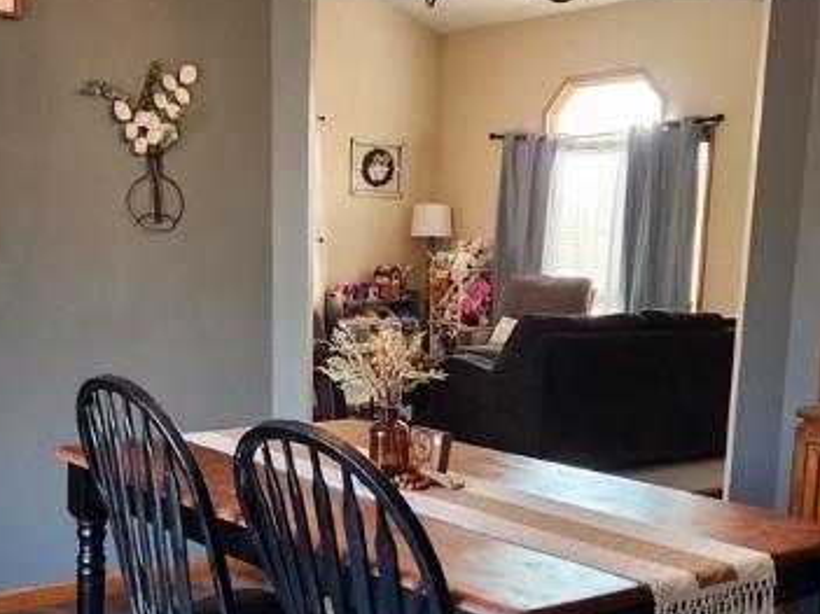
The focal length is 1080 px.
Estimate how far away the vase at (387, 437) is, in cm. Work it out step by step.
Edges: (391, 406), (391, 478)
Physical span: about 15.6 cm
Apparent span = 478 - 406 = 72 px
Depth = focal length * physical span / apparent span = 1080 * 15.6 / 72 = 234.0 cm
